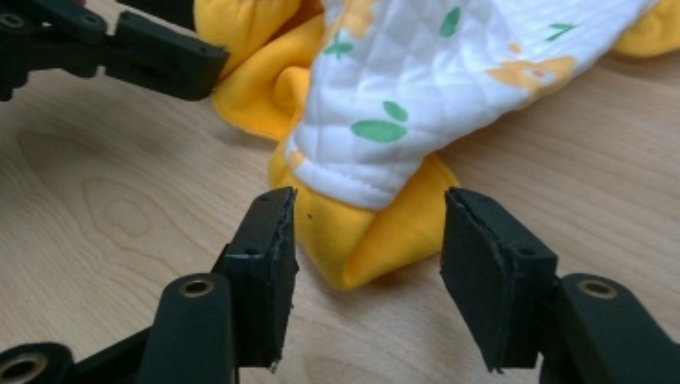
Query: Guess how far the surface at [281, 253] is from the lens. In m, please.
Result: Roughly 0.077 metres.
Query: The surface at [357, 78] — depth in m?
Result: Roughly 0.122 metres.
Query: Which is farther from the spot the photo was taken from, the surface at [267, 253] or the surface at [26, 205]?
Result: The surface at [26, 205].
Query: How far away from the viewer does the surface at [309, 65] sit in m?
Result: Roughly 0.164 metres.
Query: Say the depth of the surface at [322, 246]. In m, please.
Result: Roughly 0.114 metres.
Query: please estimate depth for the surface at [653, 8]
In m, please.
Result: Roughly 0.168 metres.
